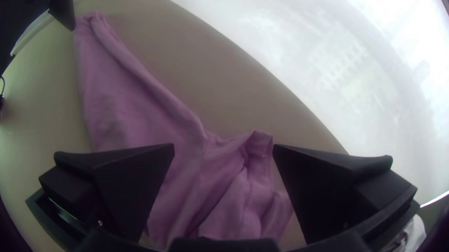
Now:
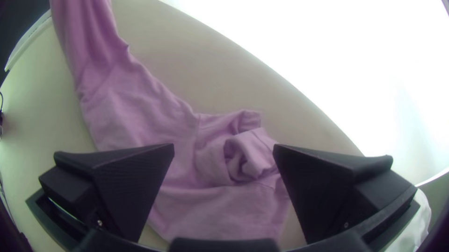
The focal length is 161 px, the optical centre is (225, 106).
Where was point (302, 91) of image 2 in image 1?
[314, 113]
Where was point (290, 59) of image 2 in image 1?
[304, 78]
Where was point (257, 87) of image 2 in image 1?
[269, 106]
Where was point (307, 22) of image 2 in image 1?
[324, 41]
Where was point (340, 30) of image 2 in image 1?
[356, 52]
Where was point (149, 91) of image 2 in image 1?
[156, 99]
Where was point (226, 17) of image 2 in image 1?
[242, 27]
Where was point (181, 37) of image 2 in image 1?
[194, 44]
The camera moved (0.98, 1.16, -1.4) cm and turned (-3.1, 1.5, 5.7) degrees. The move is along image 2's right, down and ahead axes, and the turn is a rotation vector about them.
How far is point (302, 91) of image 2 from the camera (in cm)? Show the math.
Match in image 1: (314, 113)
Lens distortion: too large to triangulate
Depth by eye ≈ 28.8 cm
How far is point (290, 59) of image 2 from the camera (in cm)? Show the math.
Match in image 1: (304, 78)
Lens distortion: too large to triangulate
Depth by eye ≈ 32.7 cm
